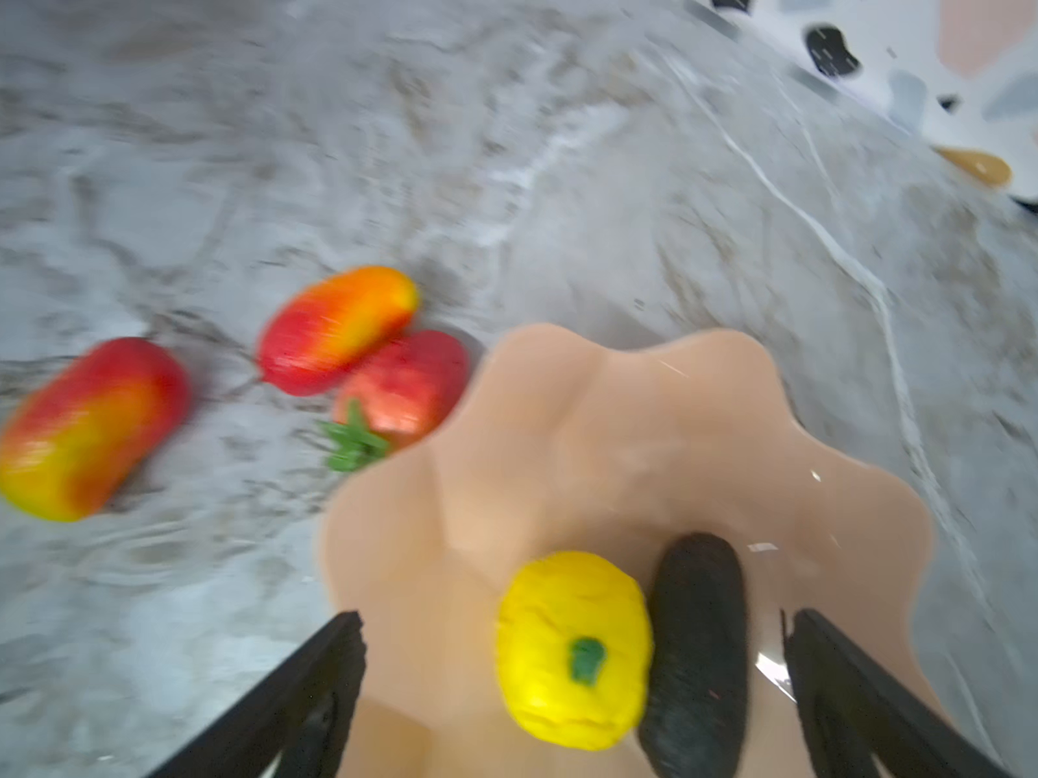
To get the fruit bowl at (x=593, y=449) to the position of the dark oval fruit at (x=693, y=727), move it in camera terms 0.036 meters to the right, 0.093 meters down and 0.053 meters back.
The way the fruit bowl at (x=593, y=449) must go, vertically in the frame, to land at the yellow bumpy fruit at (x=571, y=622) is down.
